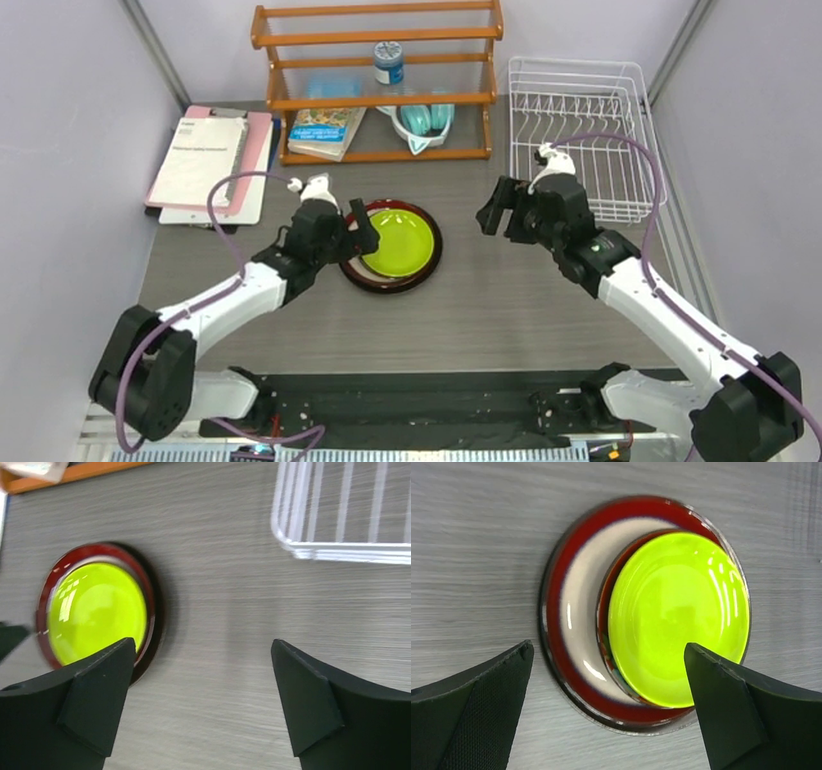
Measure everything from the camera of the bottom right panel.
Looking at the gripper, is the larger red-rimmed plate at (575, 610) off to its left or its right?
The larger red-rimmed plate at (575, 610) lies to the gripper's left.
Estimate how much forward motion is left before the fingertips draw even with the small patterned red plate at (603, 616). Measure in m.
The along-axis distance from the fingertips to the small patterned red plate at (603, 616) works out to 0.041 m.
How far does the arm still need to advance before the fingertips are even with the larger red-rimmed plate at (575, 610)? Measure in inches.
Counting only the direction the gripper points, the larger red-rimmed plate at (575, 610) is ahead of the jaw tips by 2.2 in.
